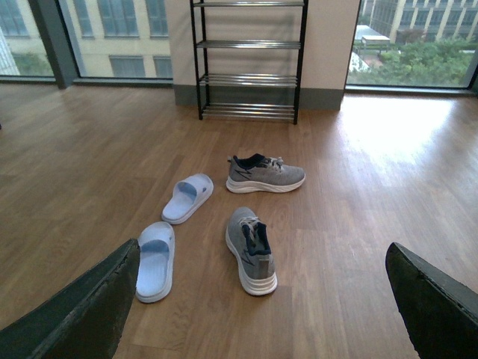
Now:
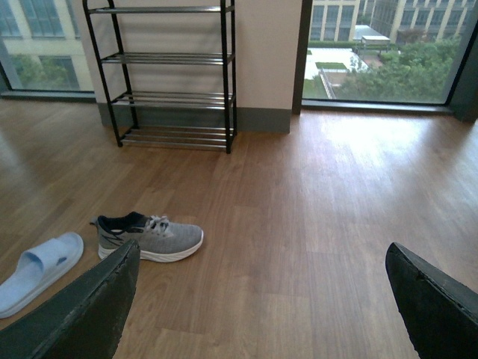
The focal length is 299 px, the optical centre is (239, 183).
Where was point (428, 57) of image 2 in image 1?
[428, 56]
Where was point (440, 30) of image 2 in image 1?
[439, 30]
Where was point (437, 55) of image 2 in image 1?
[437, 55]
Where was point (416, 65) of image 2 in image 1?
[417, 64]
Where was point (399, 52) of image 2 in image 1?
[399, 52]
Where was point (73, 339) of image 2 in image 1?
on the gripper
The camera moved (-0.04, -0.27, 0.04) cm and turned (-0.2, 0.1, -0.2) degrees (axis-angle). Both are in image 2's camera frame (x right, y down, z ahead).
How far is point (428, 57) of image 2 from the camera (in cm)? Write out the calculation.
Match in image 1: (428, 56)
Lens distortion: small
With the camera's turn undone = (428, 56) rotated by (0.2, -0.1, 0.2) degrees = (428, 56)
Shift in y = 56 − 57 = -1 px, too small to triangulate
Estimated depth ≈ 157.1 cm
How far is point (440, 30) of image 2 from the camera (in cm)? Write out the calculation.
Match in image 1: (439, 30)
Lens distortion: small
With the camera's turn undone = (439, 30) rotated by (0.2, -0.1, 0.2) degrees = (439, 30)
Shift in x = 439 − 440 = -1 px, too small to triangulate
Estimated depth ≈ 150.3 cm
